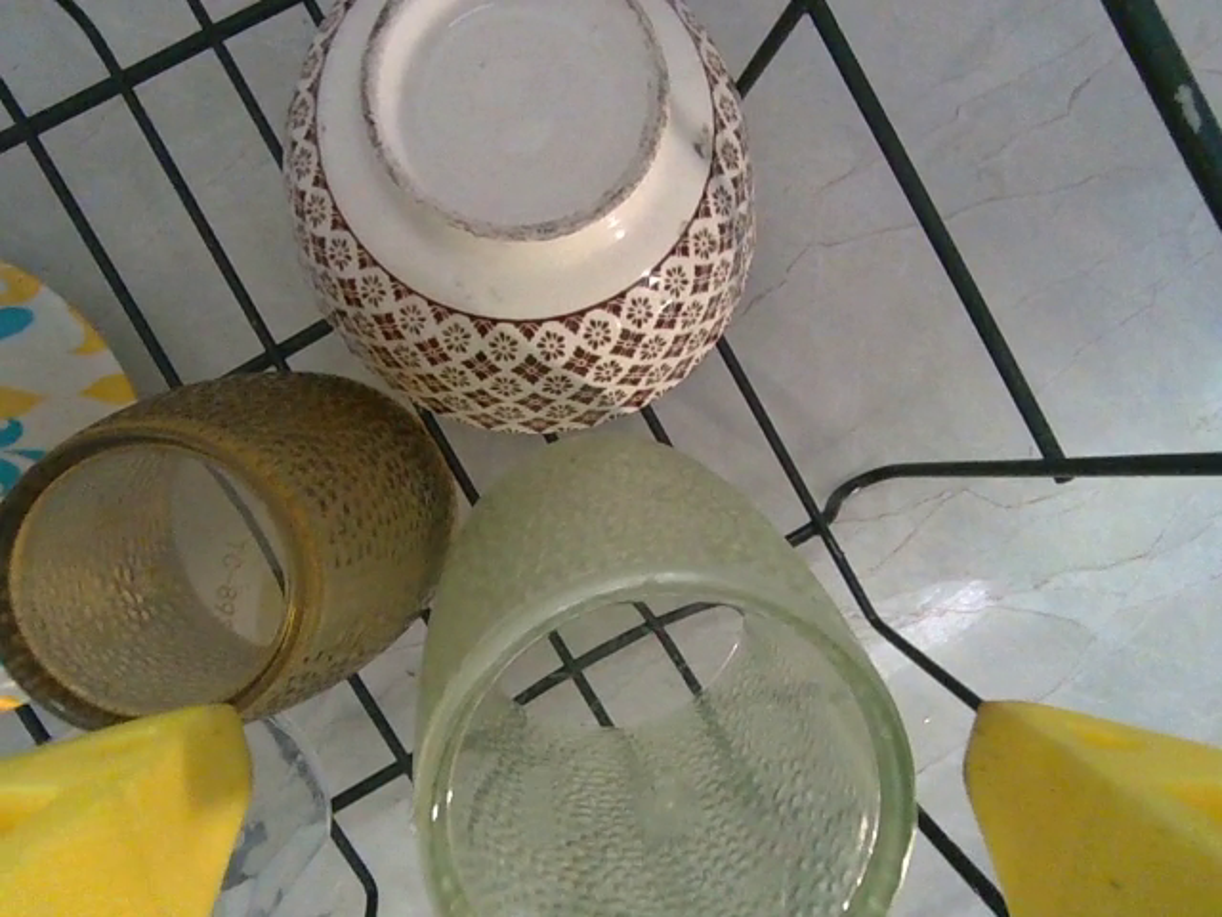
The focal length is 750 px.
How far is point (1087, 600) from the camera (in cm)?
22.9
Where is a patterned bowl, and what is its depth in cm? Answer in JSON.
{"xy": [520, 176], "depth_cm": 12.9}
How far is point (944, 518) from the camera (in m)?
0.225
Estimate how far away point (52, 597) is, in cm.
11.1
